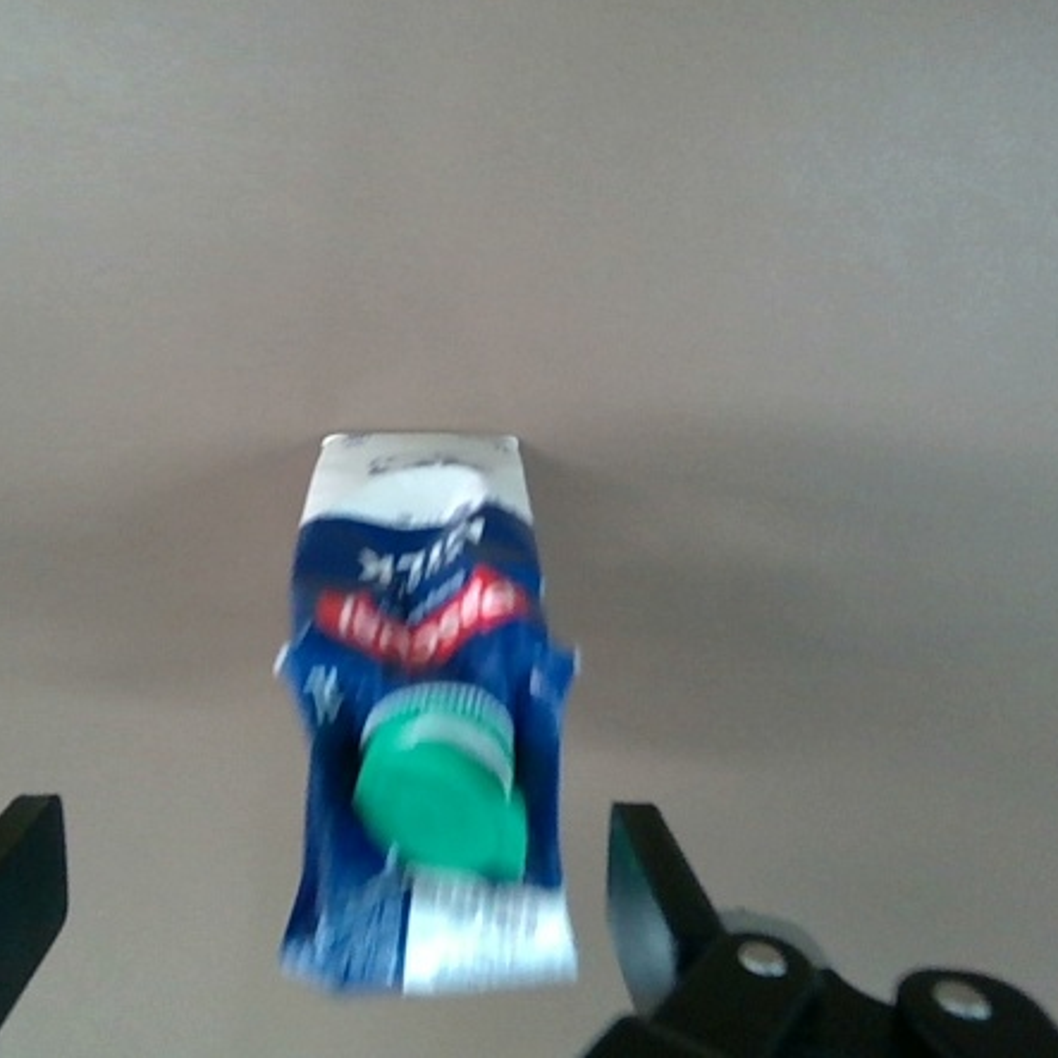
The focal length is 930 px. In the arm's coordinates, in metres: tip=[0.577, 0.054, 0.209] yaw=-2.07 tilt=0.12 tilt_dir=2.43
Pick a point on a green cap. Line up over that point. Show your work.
Green cap: pixel (435, 796)
Where the gripper would land: (351, 784)
Gap right in the picture ≈ 0.015 m
Gap up in the picture ≈ 0.001 m
Picture right, in the arm's axes = (cos(yaw), sin(yaw)) = (cos(-2.07), sin(-2.07)) = (-0.479, -0.878)
Picture up, in the arm's axes = (-sin(yaw), cos(yaw)) = (0.878, -0.479)
Move = gap right × picture right + gap up × picture up = 0.015 × (-0.479, -0.878) + 0.001 × (0.878, -0.479) = (-0.006, -0.014) m
Goal = tip + move = (0.577, 0.054) + (-0.006, -0.014) = (0.571, 0.040) m
Length of the move = √((-0.006)² + (-0.014)²) = 0.015 m
Lined up before moving (within 0.02 m)? 0.015 < 0.02, so yes
